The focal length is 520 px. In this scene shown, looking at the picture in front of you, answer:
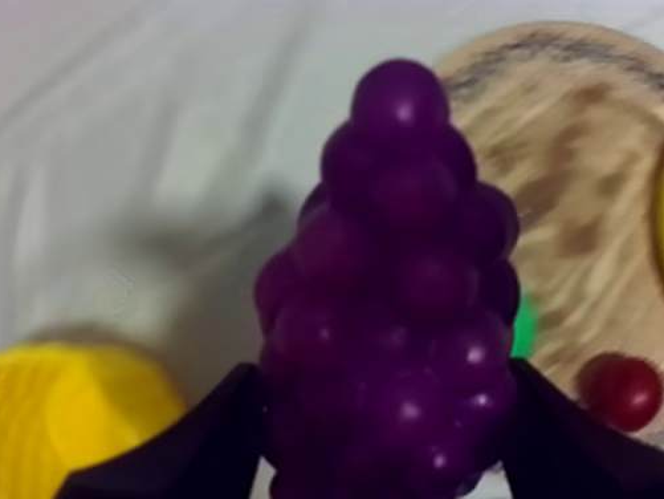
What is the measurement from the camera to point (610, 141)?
0.311m

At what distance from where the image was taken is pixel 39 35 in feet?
1.195

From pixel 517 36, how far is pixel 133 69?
0.948ft

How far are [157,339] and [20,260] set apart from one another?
150mm

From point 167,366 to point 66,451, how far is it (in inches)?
4.77

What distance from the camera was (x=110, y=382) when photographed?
25.7 cm

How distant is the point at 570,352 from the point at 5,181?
1.538 feet

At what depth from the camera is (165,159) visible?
0.360 meters

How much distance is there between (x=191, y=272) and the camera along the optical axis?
0.355 m

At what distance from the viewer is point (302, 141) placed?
0.345m

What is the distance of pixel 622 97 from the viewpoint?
30.9 centimetres

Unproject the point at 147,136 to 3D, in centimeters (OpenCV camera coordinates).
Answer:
(-13.9, -8.5, 36.2)

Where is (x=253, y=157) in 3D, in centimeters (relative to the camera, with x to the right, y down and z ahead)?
(-5.4, -6.4, 35.0)

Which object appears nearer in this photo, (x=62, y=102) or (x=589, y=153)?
(x=589, y=153)

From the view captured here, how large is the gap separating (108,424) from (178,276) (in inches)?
4.93

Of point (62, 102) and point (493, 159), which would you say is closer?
point (493, 159)

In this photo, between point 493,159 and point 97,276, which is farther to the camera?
point 97,276

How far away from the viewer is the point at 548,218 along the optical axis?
0.320 meters

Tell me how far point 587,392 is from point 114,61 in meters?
0.431

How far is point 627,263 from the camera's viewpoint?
31.1 centimetres

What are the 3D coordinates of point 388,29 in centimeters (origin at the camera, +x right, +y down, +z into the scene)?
(3.8, -15.5, 33.8)
